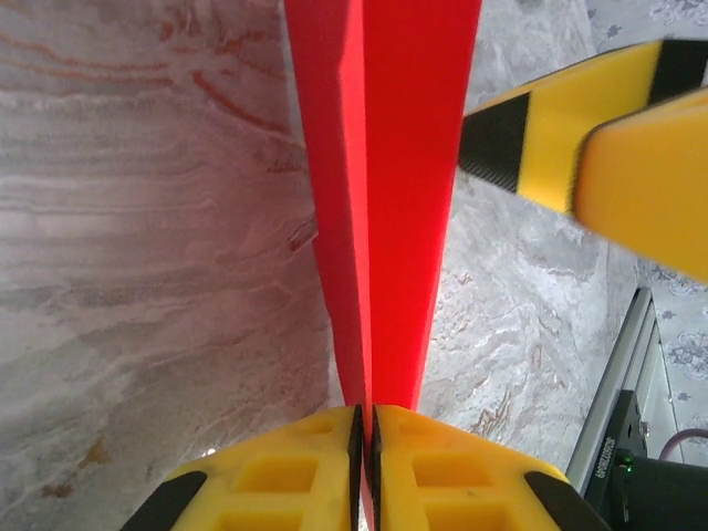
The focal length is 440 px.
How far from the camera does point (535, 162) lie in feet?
0.419

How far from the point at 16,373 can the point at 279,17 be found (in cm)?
11.4

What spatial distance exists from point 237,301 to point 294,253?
0.92 inches

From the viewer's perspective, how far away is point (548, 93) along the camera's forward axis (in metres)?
0.122

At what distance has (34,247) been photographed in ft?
0.259

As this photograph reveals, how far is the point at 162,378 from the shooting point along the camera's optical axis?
9.3cm

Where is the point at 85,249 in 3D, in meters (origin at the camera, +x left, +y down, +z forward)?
(0.054, -0.003, 0.085)

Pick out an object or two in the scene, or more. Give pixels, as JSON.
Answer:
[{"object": "sheet", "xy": [388, 165]}]

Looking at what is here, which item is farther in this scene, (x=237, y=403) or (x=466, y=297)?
(x=466, y=297)

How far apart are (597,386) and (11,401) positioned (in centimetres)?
36.3

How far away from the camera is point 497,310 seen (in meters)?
0.217

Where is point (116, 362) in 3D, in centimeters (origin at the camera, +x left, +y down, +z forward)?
(4.9, 1.9, 8.7)

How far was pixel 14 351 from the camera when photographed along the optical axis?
0.247ft

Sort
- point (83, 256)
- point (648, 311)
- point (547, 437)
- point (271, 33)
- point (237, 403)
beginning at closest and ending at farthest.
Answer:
point (83, 256) < point (237, 403) < point (271, 33) < point (547, 437) < point (648, 311)

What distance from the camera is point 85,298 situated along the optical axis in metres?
0.084

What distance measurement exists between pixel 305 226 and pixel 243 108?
0.119 feet

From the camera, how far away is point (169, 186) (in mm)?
99

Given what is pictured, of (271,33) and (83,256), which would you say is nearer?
(83,256)
